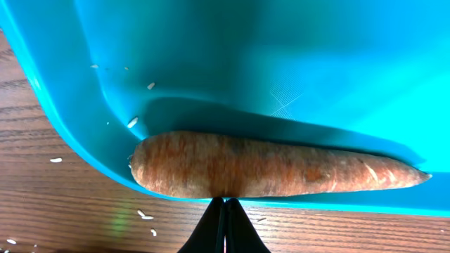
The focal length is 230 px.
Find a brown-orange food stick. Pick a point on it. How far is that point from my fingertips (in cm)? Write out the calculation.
Where the fingertips would meet: pixel (223, 207), depth: about 9.5 cm
Brown-orange food stick: pixel (273, 165), depth: about 9.2 cm
Forward = object depth - fingertip depth = 9.2 - 9.5 = -0.3 cm
Right of the fingertips: about 2.0 cm
Down from the fingertips: about -1.8 cm
Distance = sqrt(forward^2 + right^2 + down^2) = sqrt((-0.3)^2 + 2.0^2 + (-1.8)^2) = 2.7 cm
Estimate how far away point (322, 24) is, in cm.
7.6
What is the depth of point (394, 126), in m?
0.096
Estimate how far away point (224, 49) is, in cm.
8.2
